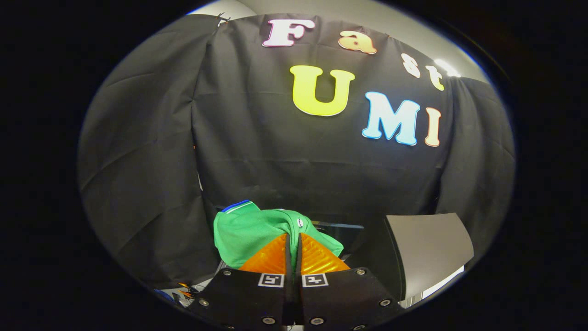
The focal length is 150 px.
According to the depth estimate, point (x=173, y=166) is 48 centimeters from the camera.
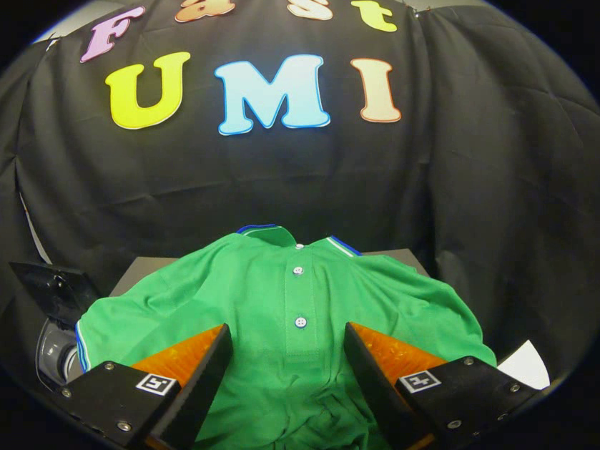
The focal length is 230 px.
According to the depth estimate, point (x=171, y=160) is 65 centimeters from the camera.
